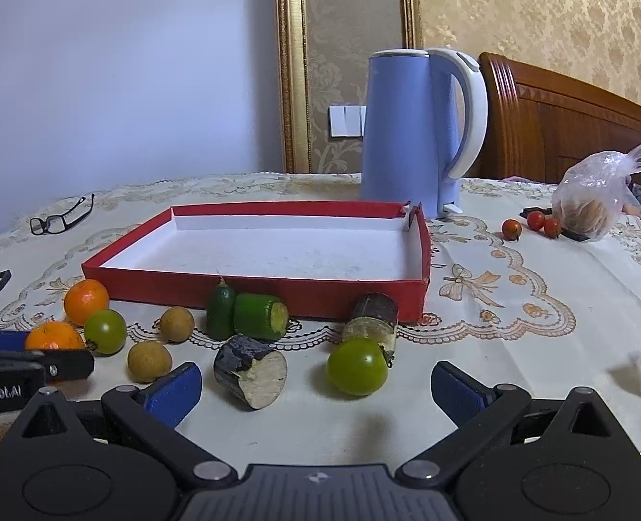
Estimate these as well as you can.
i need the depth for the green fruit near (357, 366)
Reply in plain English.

Measured from the camera, the green fruit near (357, 366) is 18.7 centimetres away.

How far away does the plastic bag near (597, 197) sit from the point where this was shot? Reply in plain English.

From the viewpoint of this photo, the plastic bag near (597, 197) is 35.1 centimetres away.

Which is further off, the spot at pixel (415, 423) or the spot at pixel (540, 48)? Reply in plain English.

From the camera's viewpoint, the farther of the spot at pixel (415, 423) and the spot at pixel (540, 48) is the spot at pixel (540, 48).

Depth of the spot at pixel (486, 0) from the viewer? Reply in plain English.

From the viewpoint of this photo, the spot at pixel (486, 0) is 86.7 centimetres away.

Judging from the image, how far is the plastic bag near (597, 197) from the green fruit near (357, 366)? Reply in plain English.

Going straight from the plastic bag near (597, 197) to the green fruit near (357, 366) covers 40.1 centimetres.

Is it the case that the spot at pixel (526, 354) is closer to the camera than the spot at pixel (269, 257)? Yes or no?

Yes.

